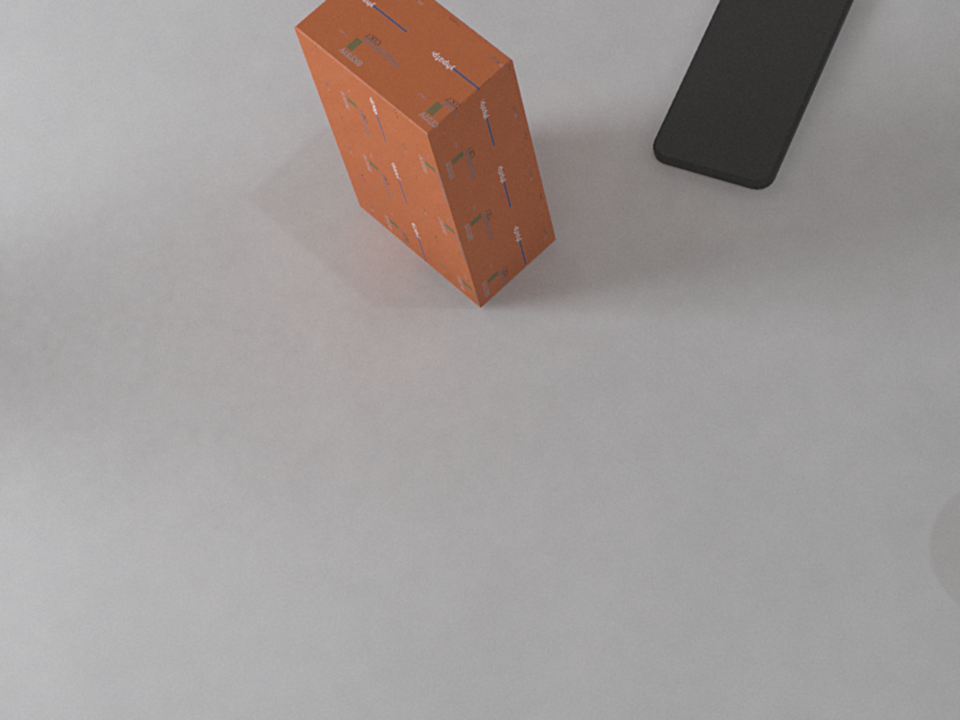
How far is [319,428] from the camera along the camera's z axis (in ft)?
4.565

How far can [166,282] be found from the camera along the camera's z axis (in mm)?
1455

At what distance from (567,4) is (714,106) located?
0.127m

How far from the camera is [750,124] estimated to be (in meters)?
1.435

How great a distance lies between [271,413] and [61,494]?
5.09 inches

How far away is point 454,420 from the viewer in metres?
1.380

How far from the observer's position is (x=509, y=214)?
4.489ft

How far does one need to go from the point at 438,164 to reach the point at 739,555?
0.267 metres

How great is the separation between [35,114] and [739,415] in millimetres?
496

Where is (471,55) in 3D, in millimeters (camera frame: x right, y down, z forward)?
(-4, -160, 1274)

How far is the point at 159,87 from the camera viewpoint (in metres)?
1.525

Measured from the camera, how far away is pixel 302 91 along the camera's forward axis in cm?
150.7

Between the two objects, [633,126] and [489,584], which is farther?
[633,126]

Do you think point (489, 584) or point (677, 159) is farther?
point (677, 159)

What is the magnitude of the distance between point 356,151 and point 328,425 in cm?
15.7

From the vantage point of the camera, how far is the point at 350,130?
135.8cm

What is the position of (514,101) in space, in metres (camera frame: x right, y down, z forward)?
(0.018, -0.138, 1.296)

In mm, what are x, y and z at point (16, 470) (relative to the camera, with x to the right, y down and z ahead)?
(-269, 64, 1409)

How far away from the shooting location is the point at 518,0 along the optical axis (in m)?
1.515

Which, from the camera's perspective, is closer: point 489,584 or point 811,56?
point 489,584
